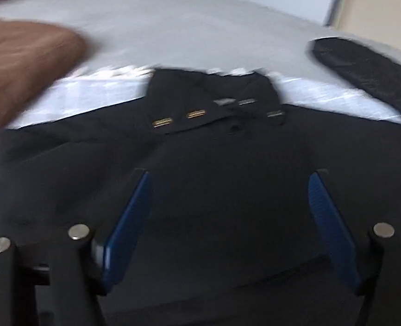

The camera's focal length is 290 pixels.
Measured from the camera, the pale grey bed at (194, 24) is 0.824 m away.
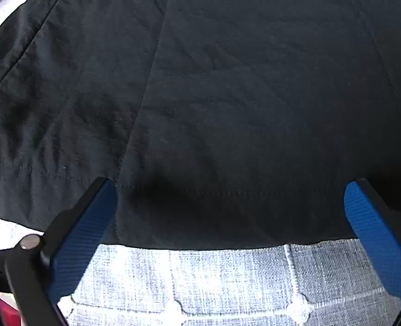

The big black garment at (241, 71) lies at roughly 0.158 m from the camera.
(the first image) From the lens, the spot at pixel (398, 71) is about 0.653 m away.
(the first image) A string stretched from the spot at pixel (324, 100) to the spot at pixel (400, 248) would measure 0.564 m.
